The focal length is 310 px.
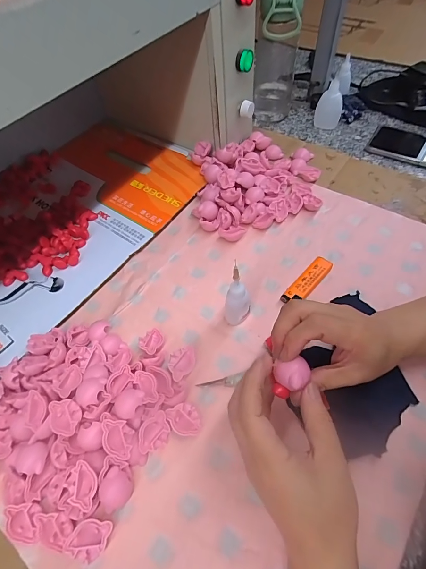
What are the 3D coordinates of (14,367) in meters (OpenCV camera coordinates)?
(-0.207, 0.085, 0.322)

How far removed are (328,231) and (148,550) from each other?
405mm

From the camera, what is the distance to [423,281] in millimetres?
393

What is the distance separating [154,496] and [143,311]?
19.1cm

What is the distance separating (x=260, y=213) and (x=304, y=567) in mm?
375

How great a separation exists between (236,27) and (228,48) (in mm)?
24

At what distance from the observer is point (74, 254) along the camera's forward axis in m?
0.418

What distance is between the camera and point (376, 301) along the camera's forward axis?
37.9 centimetres

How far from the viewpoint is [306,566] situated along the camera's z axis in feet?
0.673

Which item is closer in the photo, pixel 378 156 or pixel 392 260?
pixel 392 260

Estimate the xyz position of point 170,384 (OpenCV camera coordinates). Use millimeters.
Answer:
(-45, 103, 330)

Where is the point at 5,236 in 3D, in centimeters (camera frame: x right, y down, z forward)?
(-30.3, -7.0, 44.3)

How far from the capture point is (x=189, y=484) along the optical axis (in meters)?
0.294

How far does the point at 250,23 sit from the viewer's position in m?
0.405

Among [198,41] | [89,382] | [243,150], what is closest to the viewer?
[89,382]

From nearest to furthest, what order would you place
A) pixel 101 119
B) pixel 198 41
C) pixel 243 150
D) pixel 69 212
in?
1. pixel 198 41
2. pixel 69 212
3. pixel 243 150
4. pixel 101 119

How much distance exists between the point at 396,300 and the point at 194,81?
408 mm

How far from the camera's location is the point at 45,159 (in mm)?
528

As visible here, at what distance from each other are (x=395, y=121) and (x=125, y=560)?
2.408 ft

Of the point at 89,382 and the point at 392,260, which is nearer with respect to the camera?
the point at 89,382

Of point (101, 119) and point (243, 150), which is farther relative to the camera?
point (101, 119)

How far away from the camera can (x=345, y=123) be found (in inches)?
22.63

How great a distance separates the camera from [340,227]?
0.443 metres
